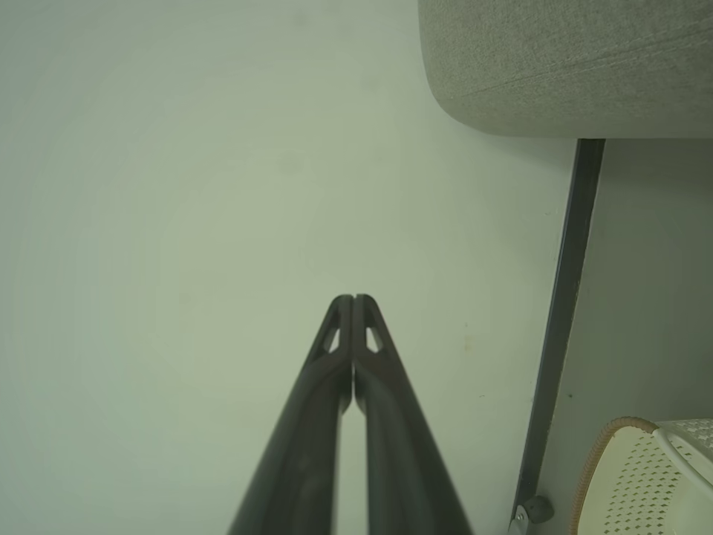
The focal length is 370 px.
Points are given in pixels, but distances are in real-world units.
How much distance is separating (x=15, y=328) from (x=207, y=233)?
33.8cm

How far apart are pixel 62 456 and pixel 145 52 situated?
2.263 feet

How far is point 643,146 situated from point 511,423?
56.2cm

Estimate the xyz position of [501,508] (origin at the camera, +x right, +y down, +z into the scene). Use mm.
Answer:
(354, 588, 819)

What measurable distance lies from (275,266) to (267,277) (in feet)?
0.075

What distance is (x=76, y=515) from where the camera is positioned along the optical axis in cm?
67.9

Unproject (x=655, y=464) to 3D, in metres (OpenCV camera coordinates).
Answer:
(0.384, 0.252, 0.420)

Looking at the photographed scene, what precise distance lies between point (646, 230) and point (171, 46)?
0.687 m

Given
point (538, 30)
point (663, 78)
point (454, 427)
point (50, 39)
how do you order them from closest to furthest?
1. point (663, 78)
2. point (538, 30)
3. point (50, 39)
4. point (454, 427)

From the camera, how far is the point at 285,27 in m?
0.480

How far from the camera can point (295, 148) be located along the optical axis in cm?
52.8

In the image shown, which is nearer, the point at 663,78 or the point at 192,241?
the point at 663,78

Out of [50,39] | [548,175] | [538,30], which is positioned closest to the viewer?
[538,30]

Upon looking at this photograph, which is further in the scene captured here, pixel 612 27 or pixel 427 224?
pixel 427 224

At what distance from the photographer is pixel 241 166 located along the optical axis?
1.729ft

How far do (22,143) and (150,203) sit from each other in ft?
0.552

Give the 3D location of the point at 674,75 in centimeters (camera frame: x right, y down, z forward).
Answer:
(14.1, -8.6, 15.7)

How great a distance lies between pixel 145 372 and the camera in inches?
23.95

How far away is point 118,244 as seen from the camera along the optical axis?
0.540m

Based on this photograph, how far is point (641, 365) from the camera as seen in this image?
511 millimetres

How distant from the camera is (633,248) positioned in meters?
0.527

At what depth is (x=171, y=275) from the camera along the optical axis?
1.853ft

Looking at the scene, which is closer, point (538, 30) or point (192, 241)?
point (538, 30)
